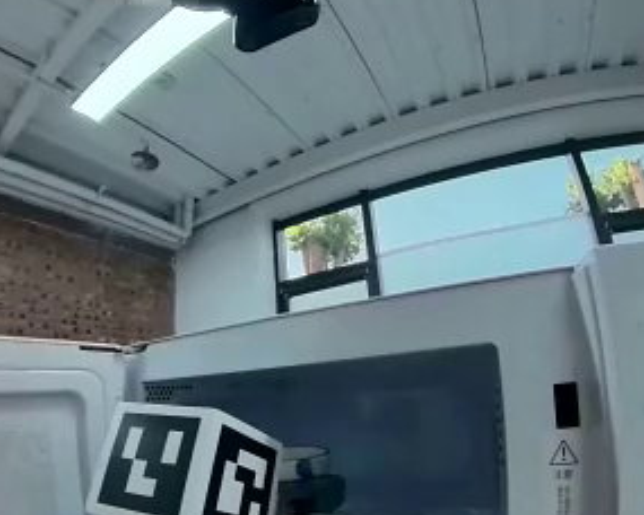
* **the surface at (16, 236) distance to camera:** 2.22 meters
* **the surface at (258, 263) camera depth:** 3.04 meters
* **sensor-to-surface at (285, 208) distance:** 3.15 meters
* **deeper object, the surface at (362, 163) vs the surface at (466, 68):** the surface at (362, 163)
